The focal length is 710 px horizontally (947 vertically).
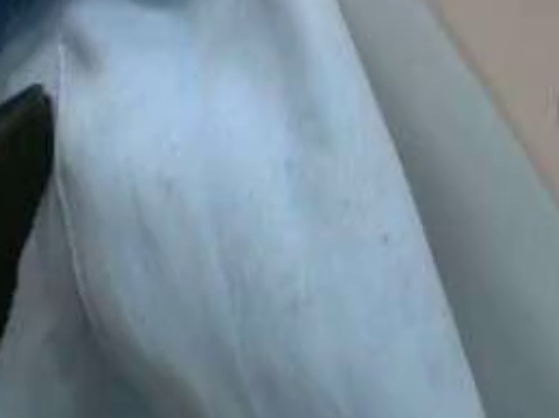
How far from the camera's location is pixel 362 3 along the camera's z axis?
2.427ft

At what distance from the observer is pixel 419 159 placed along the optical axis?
28.27 inches

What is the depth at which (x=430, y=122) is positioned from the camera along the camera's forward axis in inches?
28.32

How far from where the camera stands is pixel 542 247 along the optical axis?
2.278 feet

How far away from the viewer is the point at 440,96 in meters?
0.723

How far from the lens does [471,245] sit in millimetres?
709

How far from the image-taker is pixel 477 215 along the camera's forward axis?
0.704 metres

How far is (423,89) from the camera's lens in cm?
72.4

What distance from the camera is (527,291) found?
0.690m
